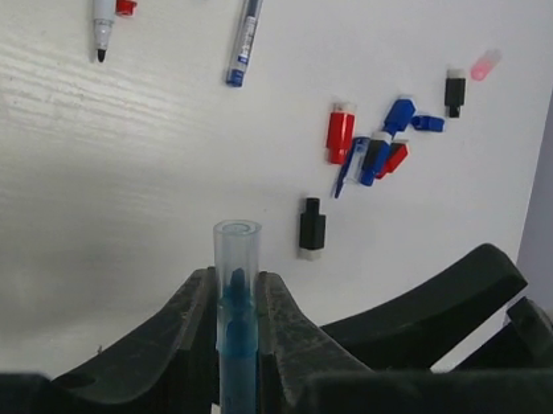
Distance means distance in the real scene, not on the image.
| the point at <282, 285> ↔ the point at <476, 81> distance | 42.0 cm |
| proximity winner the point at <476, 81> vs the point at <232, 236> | the point at <232, 236> |
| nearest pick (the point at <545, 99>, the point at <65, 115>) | the point at <65, 115> |
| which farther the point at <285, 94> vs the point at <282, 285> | the point at <285, 94> |
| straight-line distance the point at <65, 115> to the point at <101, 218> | 5.0 cm |
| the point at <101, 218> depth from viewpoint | 24.2 cm |
